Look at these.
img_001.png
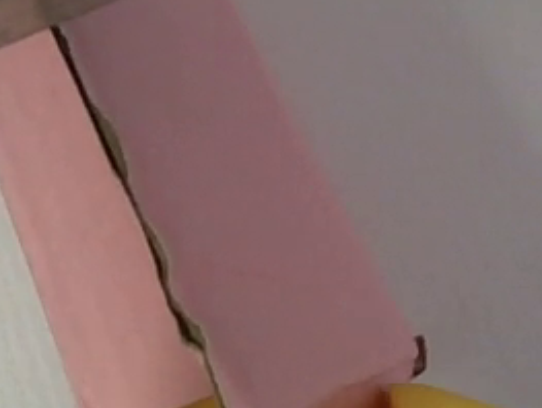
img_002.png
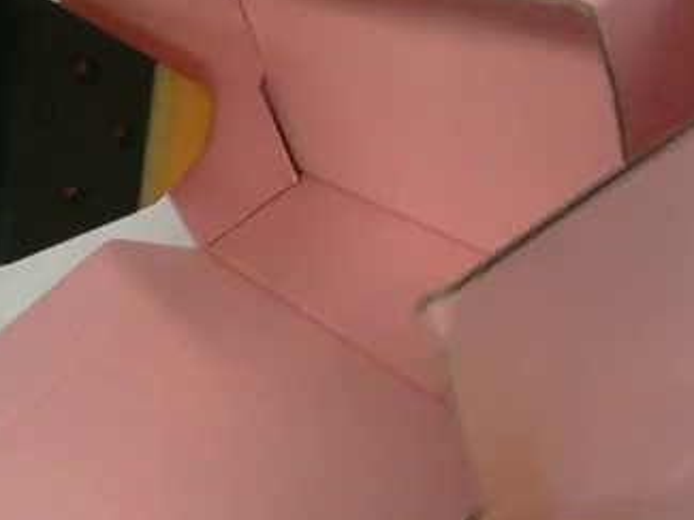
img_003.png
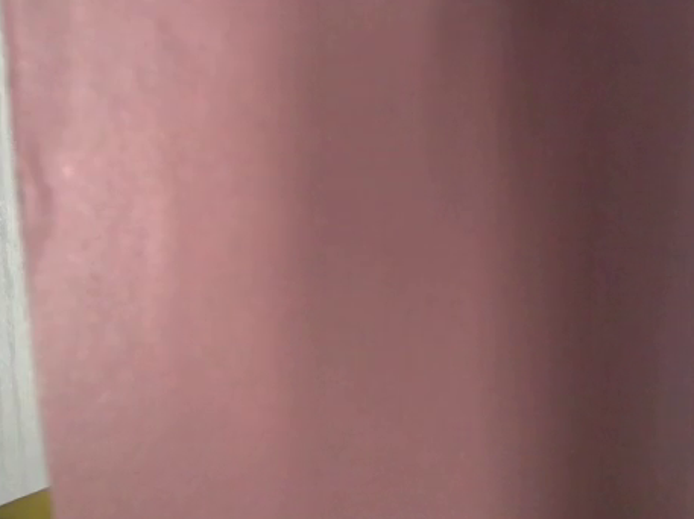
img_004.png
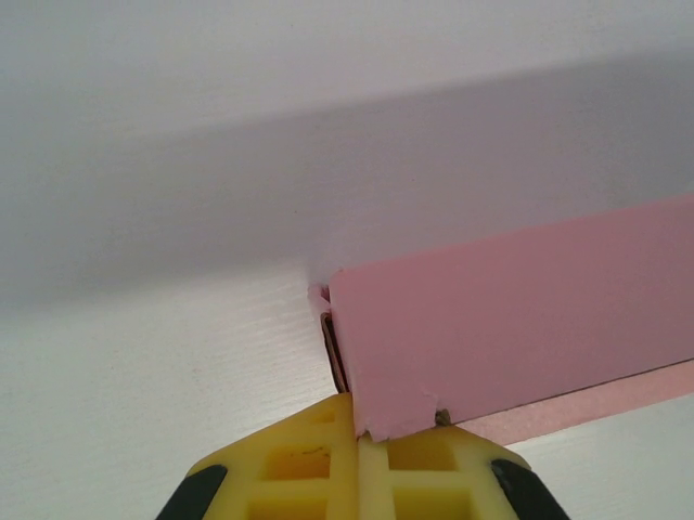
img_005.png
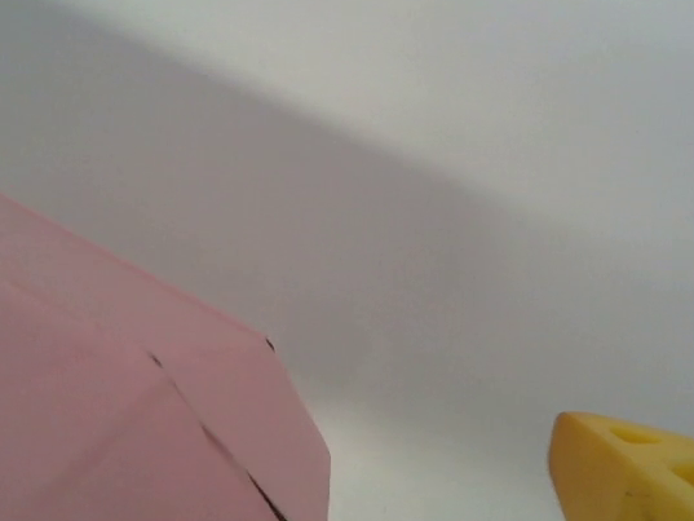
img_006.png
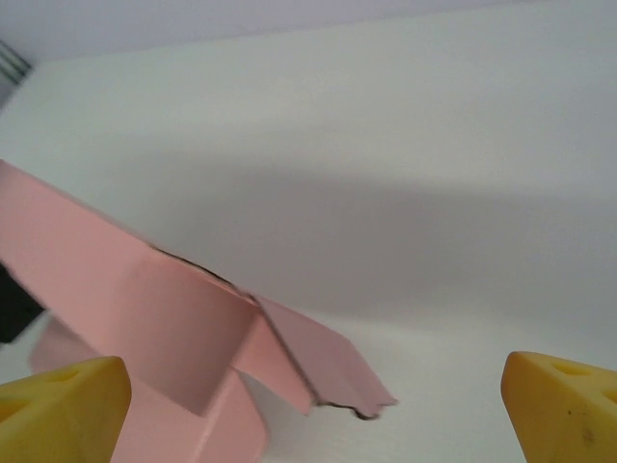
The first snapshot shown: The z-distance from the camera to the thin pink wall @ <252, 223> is 9 cm.
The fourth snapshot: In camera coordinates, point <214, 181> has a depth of 19 cm.
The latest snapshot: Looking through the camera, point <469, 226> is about 31 cm away.
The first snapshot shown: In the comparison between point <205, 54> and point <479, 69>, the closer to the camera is point <205, 54>.
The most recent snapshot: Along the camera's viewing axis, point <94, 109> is 54 cm out.
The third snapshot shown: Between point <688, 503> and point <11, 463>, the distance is 15 cm.
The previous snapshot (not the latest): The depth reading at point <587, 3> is 25 cm.
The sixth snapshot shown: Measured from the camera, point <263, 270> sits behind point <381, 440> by 9 cm.
